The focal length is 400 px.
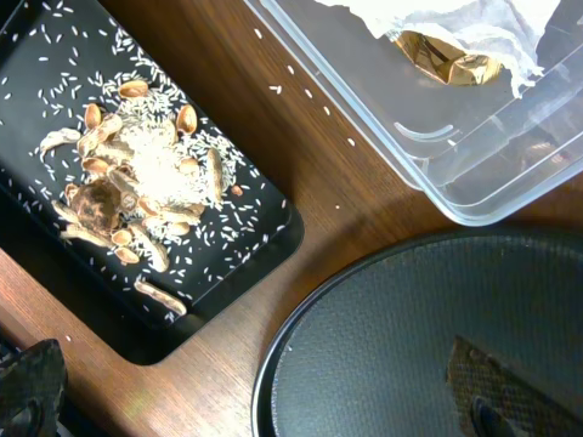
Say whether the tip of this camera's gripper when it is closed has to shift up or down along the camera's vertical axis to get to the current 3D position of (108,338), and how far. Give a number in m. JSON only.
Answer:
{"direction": "down", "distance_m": 0.062}

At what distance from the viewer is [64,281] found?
30.5 cm

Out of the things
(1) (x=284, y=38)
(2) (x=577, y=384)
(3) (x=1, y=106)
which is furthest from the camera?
(2) (x=577, y=384)

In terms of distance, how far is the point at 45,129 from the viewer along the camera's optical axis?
29.3 cm

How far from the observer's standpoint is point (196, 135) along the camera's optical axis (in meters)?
0.290

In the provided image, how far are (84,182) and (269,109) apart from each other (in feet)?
0.521

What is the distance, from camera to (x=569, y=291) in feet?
1.028

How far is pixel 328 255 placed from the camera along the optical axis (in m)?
0.317

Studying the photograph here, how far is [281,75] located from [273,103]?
0.020 meters

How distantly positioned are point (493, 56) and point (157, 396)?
38.1 cm

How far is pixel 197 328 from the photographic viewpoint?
1.010ft

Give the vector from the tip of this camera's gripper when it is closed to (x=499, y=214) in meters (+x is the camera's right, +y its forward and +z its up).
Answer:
(0.107, 0.100, 0.036)

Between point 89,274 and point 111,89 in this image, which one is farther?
point 89,274

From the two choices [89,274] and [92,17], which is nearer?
[92,17]

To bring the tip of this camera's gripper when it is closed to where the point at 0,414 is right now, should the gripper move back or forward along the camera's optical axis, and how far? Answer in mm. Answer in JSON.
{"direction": "back", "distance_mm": 26}

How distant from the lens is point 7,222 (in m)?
0.296

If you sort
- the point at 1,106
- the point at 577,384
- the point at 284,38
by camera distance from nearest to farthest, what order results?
the point at 284,38
the point at 1,106
the point at 577,384

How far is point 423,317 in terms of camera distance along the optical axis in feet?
1.070

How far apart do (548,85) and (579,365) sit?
0.735 ft

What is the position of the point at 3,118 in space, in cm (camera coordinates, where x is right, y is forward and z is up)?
(-22.7, 29.2, 7.9)

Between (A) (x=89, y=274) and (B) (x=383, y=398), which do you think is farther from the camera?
(B) (x=383, y=398)

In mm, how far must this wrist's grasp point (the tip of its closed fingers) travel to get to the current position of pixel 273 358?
263

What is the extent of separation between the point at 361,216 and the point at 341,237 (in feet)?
0.072

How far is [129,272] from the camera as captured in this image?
0.324 metres

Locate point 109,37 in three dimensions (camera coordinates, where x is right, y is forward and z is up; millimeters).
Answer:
(-130, 272, 130)

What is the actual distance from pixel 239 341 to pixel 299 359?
0.178ft

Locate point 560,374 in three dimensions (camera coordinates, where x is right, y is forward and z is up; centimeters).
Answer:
(21.8, 33.5, -12.7)
